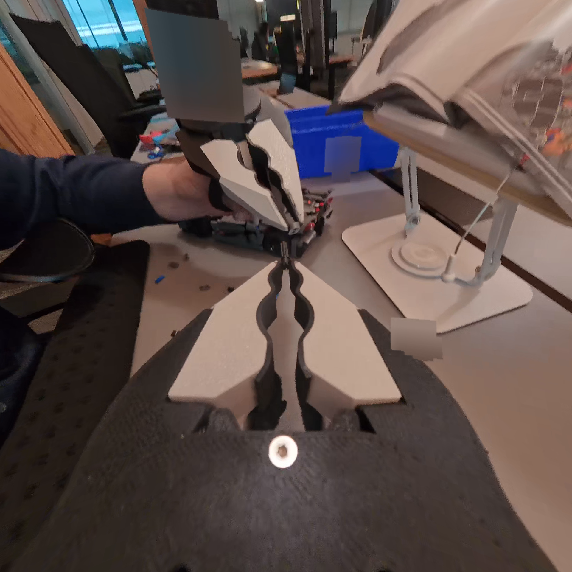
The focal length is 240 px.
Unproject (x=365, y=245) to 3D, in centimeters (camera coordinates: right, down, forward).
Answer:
(12.7, -6.5, 38.7)

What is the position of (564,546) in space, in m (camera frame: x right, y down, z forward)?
(0.185, 0.173, 0.159)

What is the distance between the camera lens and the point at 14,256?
0.996 ft

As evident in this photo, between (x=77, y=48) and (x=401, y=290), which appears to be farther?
(x=77, y=48)

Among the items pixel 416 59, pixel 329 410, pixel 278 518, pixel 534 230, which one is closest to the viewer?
pixel 278 518

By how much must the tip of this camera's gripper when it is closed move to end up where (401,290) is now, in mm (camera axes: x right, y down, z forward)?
(153, 20, 166)

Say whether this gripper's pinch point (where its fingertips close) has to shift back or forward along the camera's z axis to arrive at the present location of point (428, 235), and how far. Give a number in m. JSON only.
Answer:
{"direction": "forward", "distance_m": 0.235}

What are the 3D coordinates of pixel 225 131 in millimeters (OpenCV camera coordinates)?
(-51, -130, 203)

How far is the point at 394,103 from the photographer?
0.27 meters

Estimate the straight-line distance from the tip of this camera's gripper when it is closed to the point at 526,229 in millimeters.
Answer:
455

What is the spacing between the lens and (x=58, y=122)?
10.693 feet

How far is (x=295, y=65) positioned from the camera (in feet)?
11.55

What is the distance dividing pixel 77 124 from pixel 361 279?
4816 mm

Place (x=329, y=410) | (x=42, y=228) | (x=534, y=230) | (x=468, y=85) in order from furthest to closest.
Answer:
(x=534, y=230) → (x=42, y=228) → (x=468, y=85) → (x=329, y=410)

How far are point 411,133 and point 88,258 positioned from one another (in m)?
0.41

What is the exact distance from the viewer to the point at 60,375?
255 millimetres

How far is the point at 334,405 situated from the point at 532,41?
0.818ft

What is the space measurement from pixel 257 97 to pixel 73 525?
0.27 meters

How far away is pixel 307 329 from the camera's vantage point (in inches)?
3.45

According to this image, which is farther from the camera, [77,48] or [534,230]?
[77,48]

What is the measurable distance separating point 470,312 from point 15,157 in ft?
1.97

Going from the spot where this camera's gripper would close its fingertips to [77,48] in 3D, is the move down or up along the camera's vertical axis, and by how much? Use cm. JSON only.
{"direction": "up", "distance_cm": 115.0}

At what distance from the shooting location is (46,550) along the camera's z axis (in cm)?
4.0

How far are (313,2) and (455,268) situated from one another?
5.523ft

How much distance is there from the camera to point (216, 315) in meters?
0.09

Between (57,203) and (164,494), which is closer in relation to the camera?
(164,494)

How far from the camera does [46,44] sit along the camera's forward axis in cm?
92.7
